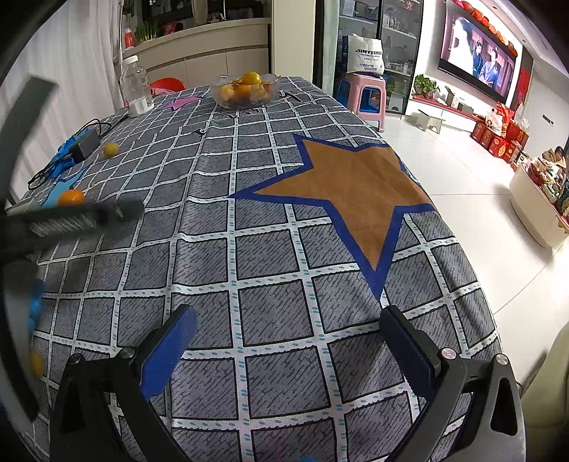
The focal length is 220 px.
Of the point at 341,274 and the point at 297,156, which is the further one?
the point at 297,156

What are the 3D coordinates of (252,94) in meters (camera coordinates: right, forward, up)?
(-0.056, 0.295, 0.241)

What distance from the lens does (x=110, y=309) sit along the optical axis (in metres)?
0.11

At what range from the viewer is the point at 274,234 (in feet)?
0.48

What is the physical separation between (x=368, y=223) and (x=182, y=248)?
13.1 centimetres

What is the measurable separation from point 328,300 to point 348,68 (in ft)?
5.63

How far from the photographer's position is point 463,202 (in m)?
1.06

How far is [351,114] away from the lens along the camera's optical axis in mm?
272

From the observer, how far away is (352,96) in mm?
1334

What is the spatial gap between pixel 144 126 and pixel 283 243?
389mm

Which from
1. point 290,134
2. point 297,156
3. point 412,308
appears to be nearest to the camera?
point 412,308

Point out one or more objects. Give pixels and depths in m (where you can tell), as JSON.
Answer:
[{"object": "tablecloth", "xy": [285, 249], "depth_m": 0.140}, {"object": "glass bowl", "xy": [244, 93]}]

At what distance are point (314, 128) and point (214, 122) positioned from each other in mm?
148

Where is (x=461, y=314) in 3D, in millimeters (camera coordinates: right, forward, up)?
(109, 99, -44)

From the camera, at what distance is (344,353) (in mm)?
100

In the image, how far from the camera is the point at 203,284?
0.12m

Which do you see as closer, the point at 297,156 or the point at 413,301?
the point at 413,301

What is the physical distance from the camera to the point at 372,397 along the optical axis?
3.27 inches
